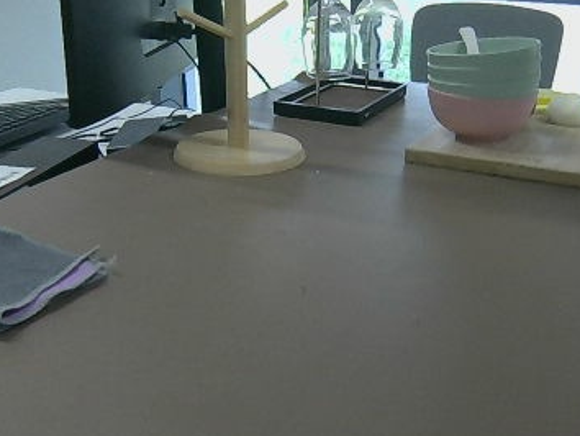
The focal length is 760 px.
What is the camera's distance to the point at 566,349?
491 mm

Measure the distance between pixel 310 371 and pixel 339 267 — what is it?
0.503ft

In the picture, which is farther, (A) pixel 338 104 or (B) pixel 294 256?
(A) pixel 338 104

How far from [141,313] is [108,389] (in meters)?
0.095

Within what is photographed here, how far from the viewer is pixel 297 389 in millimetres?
457

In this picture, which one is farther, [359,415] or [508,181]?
[508,181]

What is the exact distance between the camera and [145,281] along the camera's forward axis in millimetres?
597

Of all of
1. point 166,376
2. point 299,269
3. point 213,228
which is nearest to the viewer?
point 166,376

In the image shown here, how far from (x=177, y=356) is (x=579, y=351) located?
0.264m

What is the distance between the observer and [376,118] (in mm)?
1057

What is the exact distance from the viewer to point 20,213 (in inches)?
28.74

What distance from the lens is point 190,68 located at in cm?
122.0

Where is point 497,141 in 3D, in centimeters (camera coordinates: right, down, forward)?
(24.7, -9.1, 89.5)

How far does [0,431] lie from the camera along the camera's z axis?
1.398ft

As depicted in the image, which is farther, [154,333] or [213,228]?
[213,228]

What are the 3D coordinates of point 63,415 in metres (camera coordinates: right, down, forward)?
(-0.127, 0.111, 0.438)

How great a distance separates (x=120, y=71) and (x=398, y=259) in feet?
1.633

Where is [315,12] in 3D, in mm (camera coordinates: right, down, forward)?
(36, -280, 1054)

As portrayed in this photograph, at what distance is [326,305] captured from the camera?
55.6cm

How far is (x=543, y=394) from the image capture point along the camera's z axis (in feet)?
1.463

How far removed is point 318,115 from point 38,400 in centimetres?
66.8

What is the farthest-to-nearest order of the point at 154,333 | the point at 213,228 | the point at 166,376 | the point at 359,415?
1. the point at 213,228
2. the point at 154,333
3. the point at 166,376
4. the point at 359,415

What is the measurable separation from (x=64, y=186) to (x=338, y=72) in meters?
0.474
